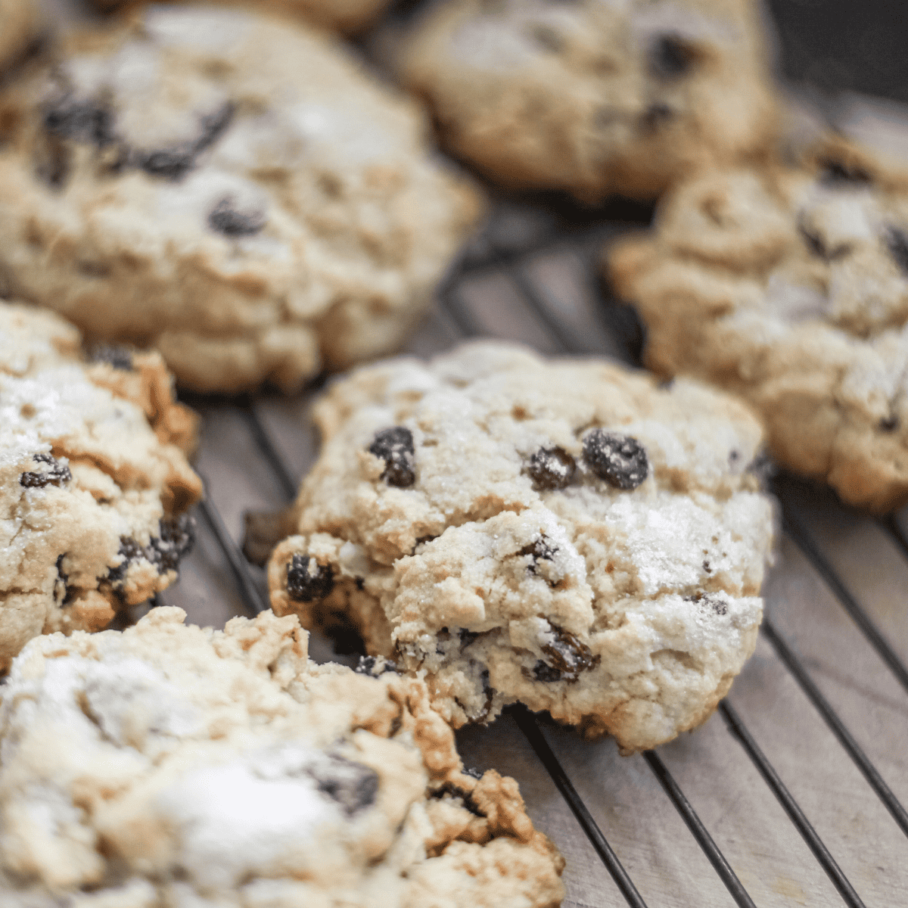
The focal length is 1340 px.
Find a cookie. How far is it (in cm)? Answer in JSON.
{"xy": [536, 537], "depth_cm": 19.5}
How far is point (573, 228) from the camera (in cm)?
26.8
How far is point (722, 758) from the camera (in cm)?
21.1
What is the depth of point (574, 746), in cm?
20.9
